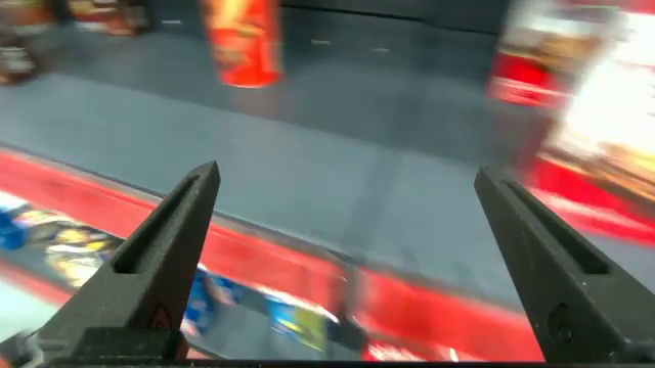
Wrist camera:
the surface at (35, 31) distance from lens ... 18 inches
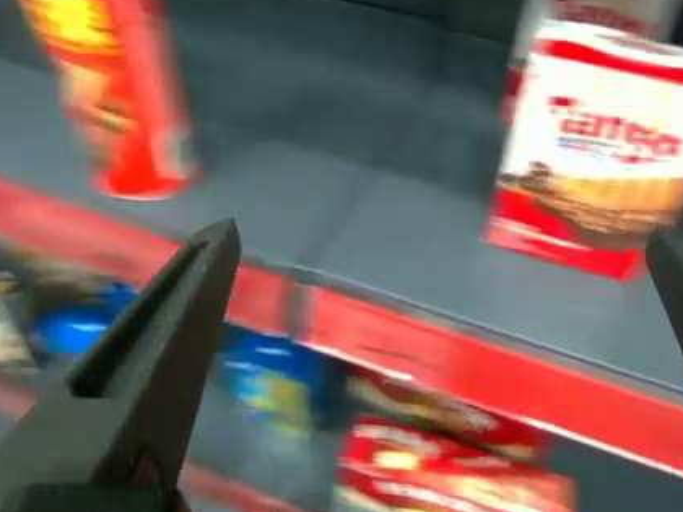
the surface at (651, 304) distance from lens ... 12 inches
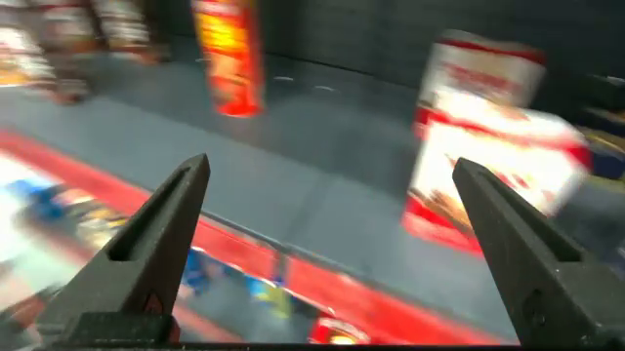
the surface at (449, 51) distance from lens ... 14 inches
